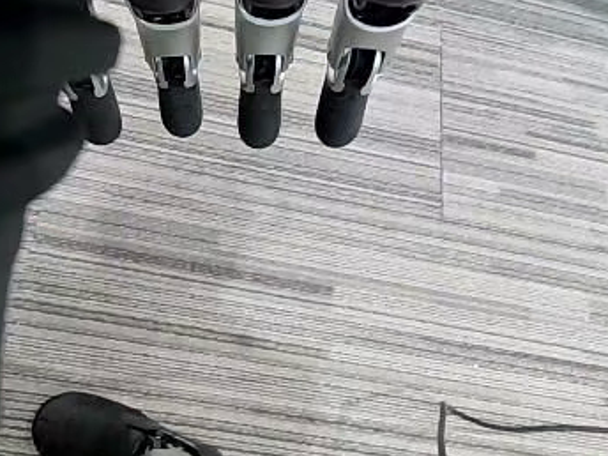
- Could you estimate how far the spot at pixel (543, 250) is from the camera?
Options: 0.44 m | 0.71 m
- 0.71 m
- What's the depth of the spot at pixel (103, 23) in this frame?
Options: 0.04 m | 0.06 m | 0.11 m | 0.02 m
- 0.06 m
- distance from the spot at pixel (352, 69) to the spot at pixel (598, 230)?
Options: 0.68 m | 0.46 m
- 0.68 m
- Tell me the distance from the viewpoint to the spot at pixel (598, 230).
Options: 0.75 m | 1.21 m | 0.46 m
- 0.75 m
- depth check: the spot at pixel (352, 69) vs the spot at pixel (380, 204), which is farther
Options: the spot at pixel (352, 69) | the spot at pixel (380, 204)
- the spot at pixel (380, 204)
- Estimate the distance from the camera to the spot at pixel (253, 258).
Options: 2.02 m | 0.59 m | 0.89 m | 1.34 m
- 0.59 m
